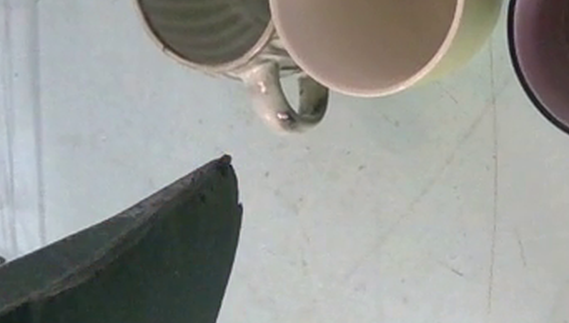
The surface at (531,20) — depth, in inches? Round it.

11 inches.

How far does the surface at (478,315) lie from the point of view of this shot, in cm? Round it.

It's about 38 centimeters away.

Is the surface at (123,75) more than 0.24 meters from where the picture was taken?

yes

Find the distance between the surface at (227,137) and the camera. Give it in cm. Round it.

It's about 44 centimeters away.

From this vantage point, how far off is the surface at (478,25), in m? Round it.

0.28 meters.

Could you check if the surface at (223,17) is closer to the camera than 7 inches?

no

